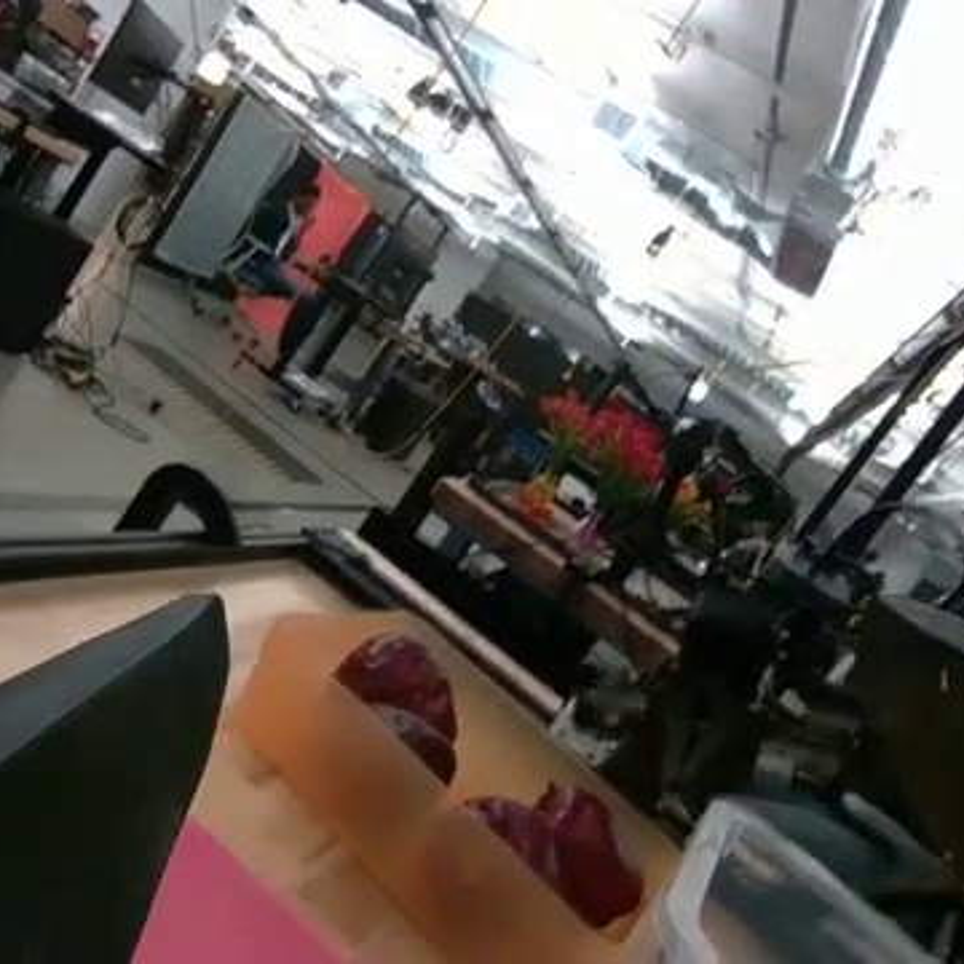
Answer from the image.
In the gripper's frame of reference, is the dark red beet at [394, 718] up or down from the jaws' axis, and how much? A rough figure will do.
Down: 234 mm.

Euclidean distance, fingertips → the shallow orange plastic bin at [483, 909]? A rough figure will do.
359 mm.

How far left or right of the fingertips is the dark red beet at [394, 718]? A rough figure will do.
Left: 56 mm.

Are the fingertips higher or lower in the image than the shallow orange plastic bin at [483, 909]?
Higher.

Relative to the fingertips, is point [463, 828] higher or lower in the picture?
Lower.

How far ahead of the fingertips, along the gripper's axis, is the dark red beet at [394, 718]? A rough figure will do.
320 mm.

